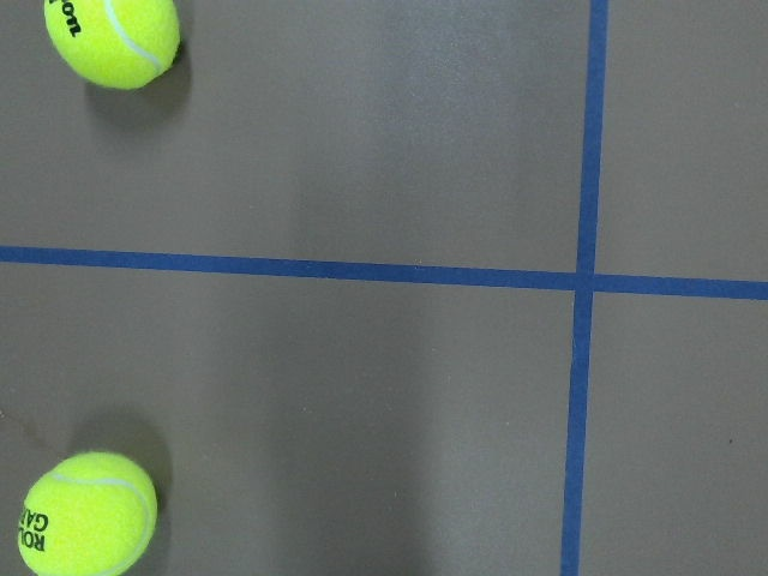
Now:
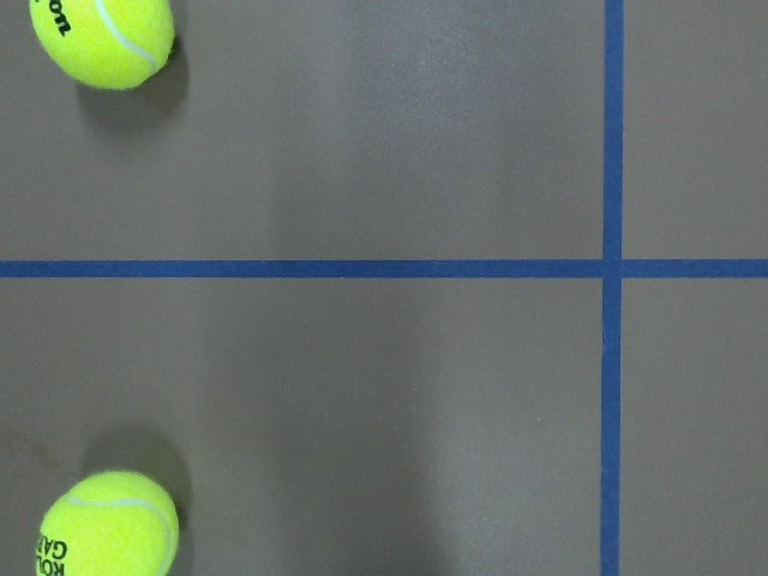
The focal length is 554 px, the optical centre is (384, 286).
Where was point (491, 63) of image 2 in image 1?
[479, 81]
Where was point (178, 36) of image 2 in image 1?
[183, 41]
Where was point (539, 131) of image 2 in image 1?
[521, 148]
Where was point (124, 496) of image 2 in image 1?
[106, 475]
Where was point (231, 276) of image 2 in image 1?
[221, 271]
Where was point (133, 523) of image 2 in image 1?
[114, 501]
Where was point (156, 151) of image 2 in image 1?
[157, 149]
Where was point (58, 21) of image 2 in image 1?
[69, 22]
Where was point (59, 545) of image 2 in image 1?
[41, 518]
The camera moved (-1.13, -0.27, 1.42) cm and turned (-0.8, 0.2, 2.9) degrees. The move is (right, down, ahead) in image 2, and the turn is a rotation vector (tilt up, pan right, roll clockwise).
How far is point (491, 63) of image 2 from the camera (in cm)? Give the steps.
Match in image 1: (479, 81)
Lens distortion: small
With the camera's turn undone = (479, 81) rotated by (0.8, -0.2, -2.9) degrees = (467, 68)
Disparity in x = 467 - 491 = -24 px
Pixels from centre = 467 - 384 = 83 px
Depth = (focal length * move right - pixels from centre * move ahead) / disparity = (554 * (-1.13) - 83 * 1.42) / (-24) = (-626.02 - 117.86) / (-24) = -743.88 / (-24) = 31.0 cm
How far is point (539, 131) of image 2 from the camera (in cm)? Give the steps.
Match in image 1: (521, 148)
Lens distortion: small
With the camera's turn undone = (521, 148) rotated by (0.8, -0.2, -2.9) degrees = (512, 133)
Disparity in x = 512 - 539 = -27 px
Pixels from centre = 512 - 384 = 128 px
Depth = (focal length * move right - pixels from centre * move ahead) / disparity = (554 * (-1.13) - 128 * 1.42) / (-27) = (-626.02 - 181.76) / (-27) = -807.78 / (-27) = 29.9 cm
